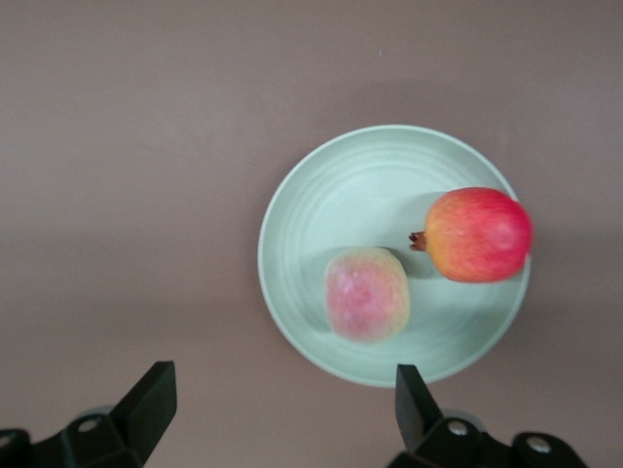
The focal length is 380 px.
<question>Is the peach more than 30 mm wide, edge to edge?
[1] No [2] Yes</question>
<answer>2</answer>
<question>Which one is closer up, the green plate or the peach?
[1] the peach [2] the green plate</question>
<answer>1</answer>
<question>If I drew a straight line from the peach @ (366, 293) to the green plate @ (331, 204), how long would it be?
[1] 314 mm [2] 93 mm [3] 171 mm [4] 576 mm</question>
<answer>2</answer>
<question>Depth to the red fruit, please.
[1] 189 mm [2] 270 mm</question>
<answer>2</answer>
